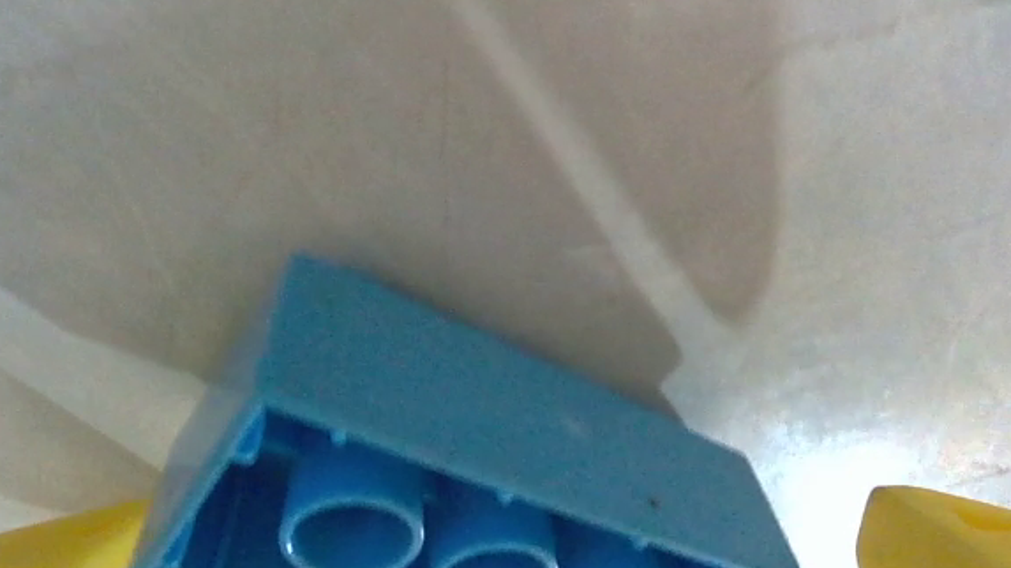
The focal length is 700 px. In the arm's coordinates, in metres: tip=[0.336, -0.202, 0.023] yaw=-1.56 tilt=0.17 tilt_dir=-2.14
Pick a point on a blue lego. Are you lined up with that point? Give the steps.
Blue lego: pixel (482, 454)
Spot straight below the gripper: (530, 523)
Offset right in the picture ≈ -0.007 m
Offset up in the picture ≈ 0.028 m
Picture right, in the arm's axes = (cos(yaw), sin(yaw)) = (cos(-1.56), sin(-1.56)) = (0.011, -1.000)
Picture up, in the arm's axes = (-sin(yaw), cos(yaw)) = (1.000, 0.011)
Move = offset right × picture right + offset up × picture up = -0.007 × (0.011, -1.000) + 0.028 × (1.000, 0.011) = (0.028, 0.007) m
Goal = tip + move = (0.336, -0.202) + (0.028, 0.007) = (0.364, -0.195) m
Length of the move = √(0.028² + 0.007²) = 0.029 m
Lined up (within 0.02 m)? 0.029 ≥ 0.02, so no
